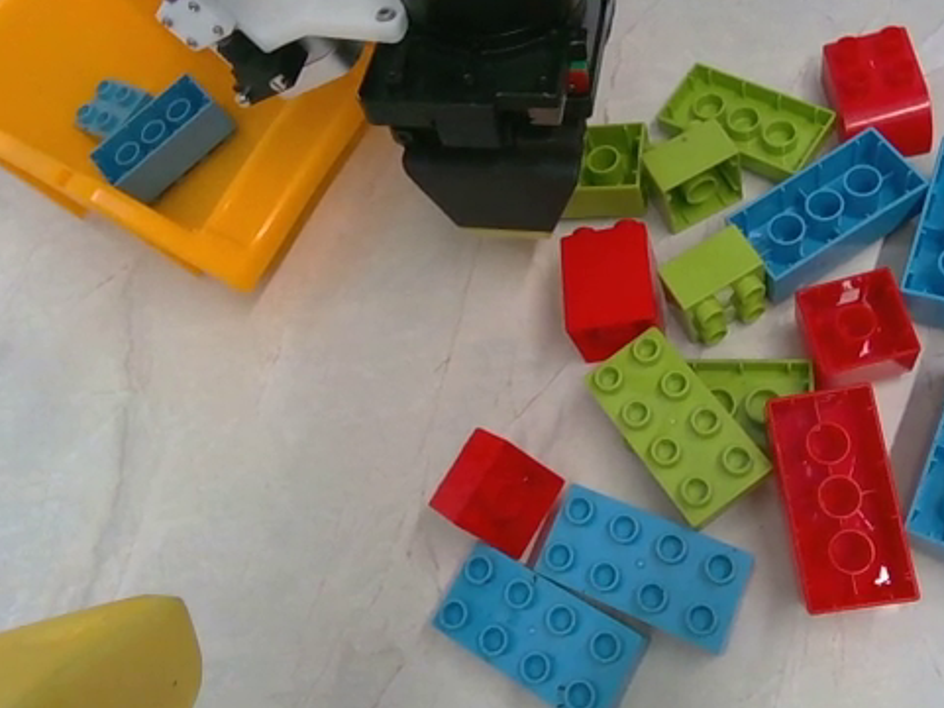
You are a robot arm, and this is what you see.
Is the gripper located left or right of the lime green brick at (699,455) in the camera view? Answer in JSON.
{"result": "left"}
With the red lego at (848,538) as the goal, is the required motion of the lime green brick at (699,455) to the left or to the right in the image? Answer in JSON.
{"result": "right"}
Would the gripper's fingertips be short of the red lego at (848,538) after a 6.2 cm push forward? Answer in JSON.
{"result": true}
